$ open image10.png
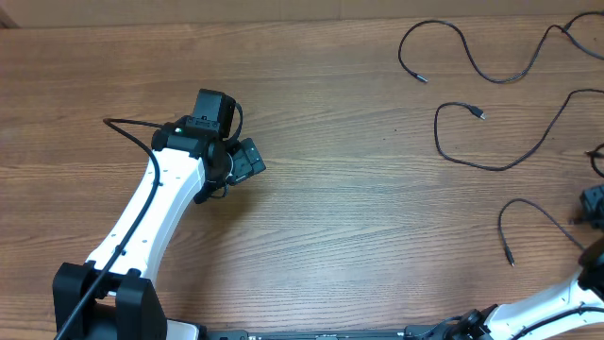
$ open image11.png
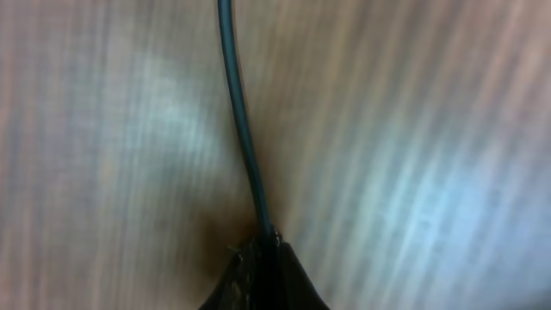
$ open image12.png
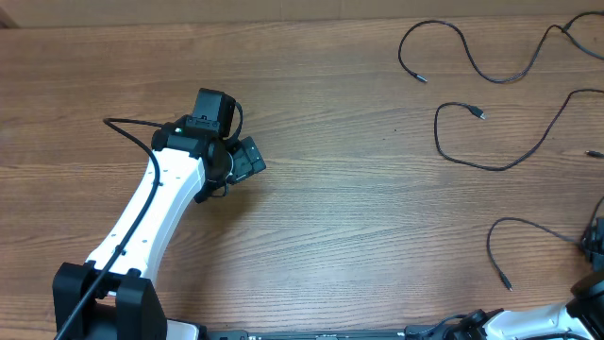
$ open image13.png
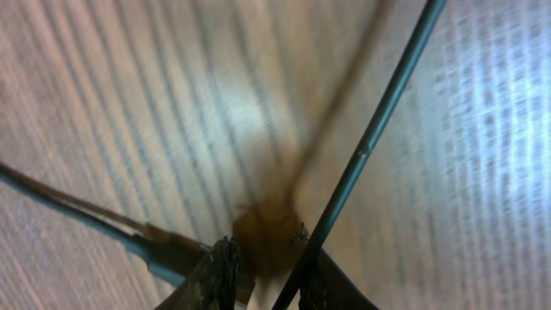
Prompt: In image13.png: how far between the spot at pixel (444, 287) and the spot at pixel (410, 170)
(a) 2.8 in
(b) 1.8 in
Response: (b) 1.8 in

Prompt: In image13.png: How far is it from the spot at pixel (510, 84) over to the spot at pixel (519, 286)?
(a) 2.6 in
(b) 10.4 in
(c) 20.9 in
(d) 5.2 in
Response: (a) 2.6 in

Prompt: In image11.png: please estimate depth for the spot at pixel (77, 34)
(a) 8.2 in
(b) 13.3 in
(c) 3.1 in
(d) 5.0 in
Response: (c) 3.1 in

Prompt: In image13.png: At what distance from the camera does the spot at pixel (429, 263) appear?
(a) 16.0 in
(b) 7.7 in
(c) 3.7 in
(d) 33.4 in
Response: (c) 3.7 in

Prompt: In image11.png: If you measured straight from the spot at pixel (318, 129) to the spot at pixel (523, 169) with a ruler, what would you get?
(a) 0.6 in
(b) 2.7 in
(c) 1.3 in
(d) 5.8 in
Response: (b) 2.7 in

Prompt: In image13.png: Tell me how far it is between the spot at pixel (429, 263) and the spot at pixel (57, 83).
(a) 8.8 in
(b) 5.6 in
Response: (b) 5.6 in

